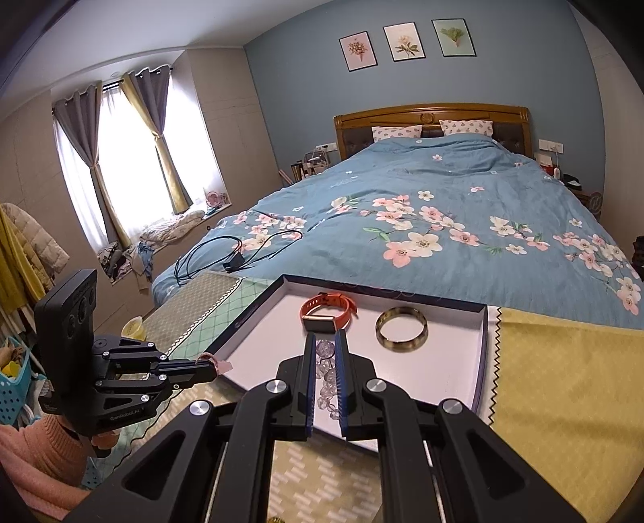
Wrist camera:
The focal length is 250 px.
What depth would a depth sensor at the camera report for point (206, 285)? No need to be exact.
0.5 m.
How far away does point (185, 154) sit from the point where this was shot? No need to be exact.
2.1 m.
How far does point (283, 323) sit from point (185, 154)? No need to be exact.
2.6 m.
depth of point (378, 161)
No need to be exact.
1.5 m.
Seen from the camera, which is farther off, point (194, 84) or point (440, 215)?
Point (194, 84).
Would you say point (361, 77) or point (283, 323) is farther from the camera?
Point (361, 77).
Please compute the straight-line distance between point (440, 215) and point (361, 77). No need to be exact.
1.9 m.
